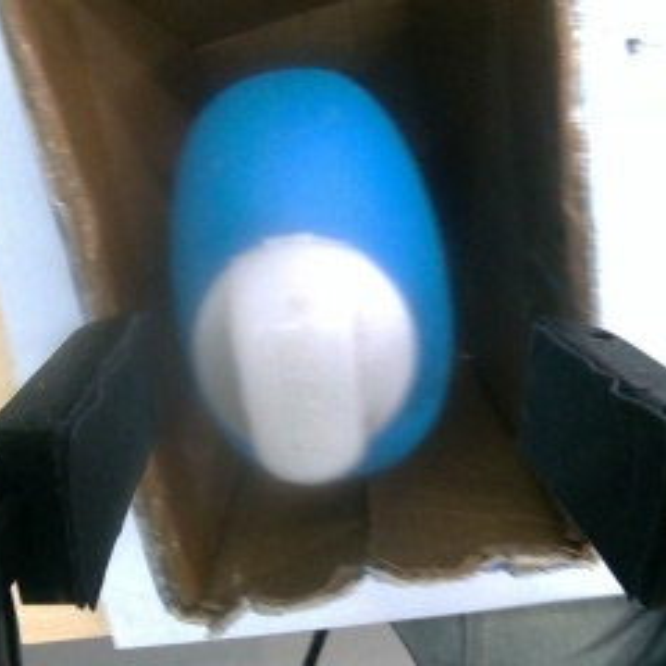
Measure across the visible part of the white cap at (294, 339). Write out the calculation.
Actual size ≈ 4.0 cm
Edge pixels: (224, 269), (381, 426)
Size in the image = √((381 - 224)² + (426 - 269)²) = 222 px
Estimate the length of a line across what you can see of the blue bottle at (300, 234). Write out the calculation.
Actual size ≈ 7.9 cm
Edge pixels: (270, 72), (346, 478)
Size in the image = √((346 - 270)² + (478 - 72)²) = 413 px
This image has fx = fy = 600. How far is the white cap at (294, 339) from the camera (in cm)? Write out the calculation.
Distance from the camera = focal length × actual size / size in the image = 600 × 4.0 / 222 = 10.8 cm
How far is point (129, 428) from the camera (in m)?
0.09
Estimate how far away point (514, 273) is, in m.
0.14
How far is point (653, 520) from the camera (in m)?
0.07
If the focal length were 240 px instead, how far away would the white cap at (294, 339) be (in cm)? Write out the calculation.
Distance from the camera = focal length × actual size / size in the image = 240 × 4.0 / 222 = 4.3 cm
